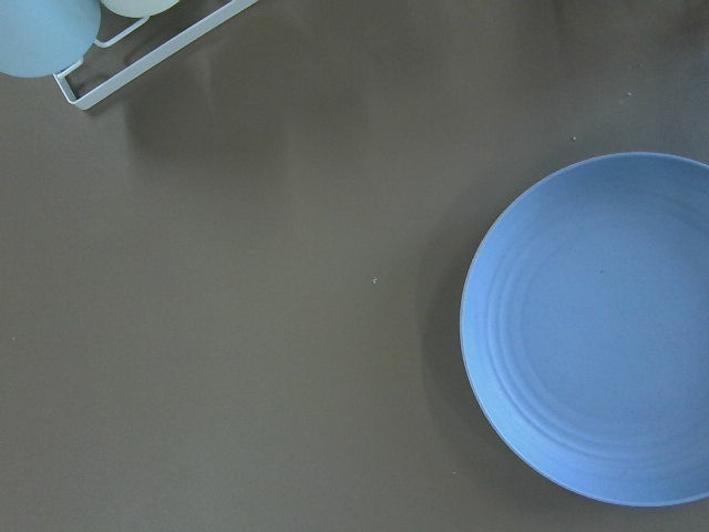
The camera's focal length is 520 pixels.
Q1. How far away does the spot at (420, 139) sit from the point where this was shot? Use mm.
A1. That's 372 mm.

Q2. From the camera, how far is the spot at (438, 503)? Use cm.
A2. Looks like 35.9 cm.

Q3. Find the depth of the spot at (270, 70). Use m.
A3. Close to 0.383 m.

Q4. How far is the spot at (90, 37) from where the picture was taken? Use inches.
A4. I'd say 12.1 in.

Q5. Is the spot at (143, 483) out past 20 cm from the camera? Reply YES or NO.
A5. YES

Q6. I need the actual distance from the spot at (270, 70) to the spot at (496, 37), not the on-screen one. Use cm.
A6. It comes to 16.6 cm.

